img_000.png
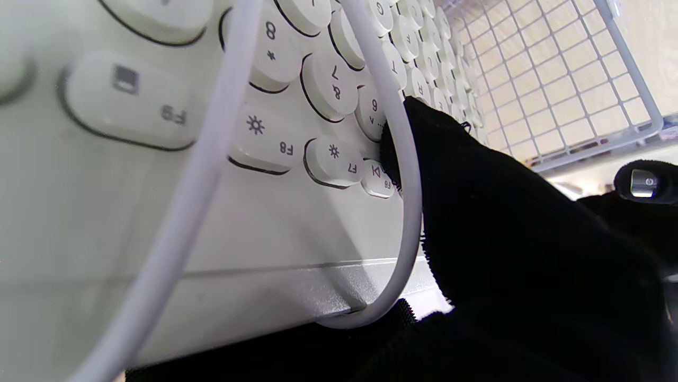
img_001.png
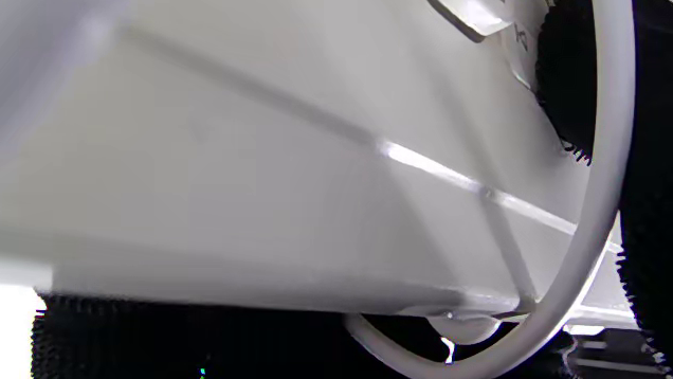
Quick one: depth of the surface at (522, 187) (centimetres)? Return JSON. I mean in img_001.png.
{"answer_cm": 9.6}
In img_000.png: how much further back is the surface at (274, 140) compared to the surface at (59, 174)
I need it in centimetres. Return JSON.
{"answer_cm": 2.8}
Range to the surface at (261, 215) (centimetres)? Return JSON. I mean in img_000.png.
{"answer_cm": 6.5}
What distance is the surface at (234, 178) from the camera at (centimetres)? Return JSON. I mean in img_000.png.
{"answer_cm": 6.1}
